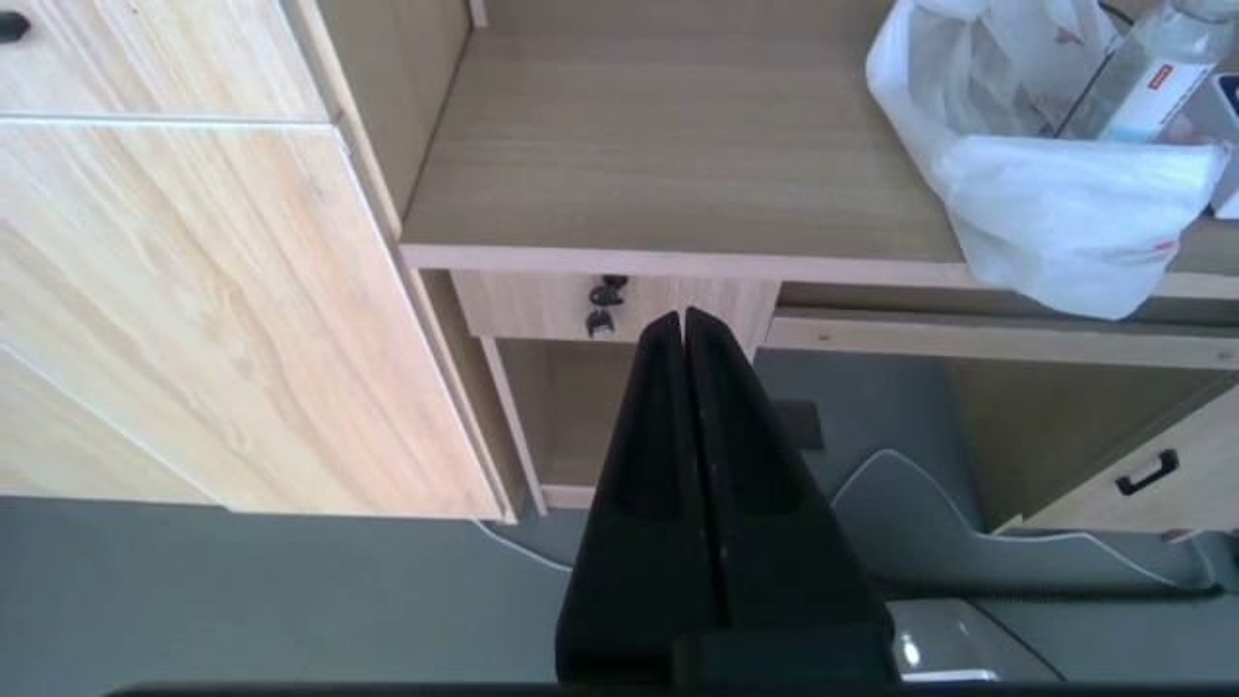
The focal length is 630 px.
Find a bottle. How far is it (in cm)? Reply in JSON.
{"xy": [1181, 39], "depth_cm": 37.8}
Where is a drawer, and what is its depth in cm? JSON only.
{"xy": [113, 57], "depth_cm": 37.3}
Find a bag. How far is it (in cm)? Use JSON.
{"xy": [1073, 212], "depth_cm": 41.3}
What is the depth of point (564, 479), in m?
0.981
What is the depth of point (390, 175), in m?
0.474
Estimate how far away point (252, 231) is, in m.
0.483
